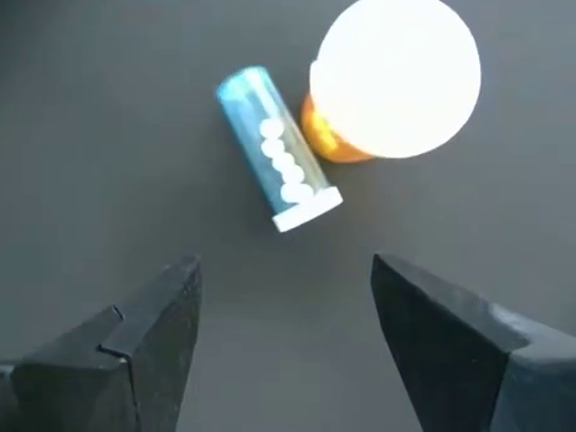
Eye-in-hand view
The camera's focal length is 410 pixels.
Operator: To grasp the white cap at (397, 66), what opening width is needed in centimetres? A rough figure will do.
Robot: about 4 cm
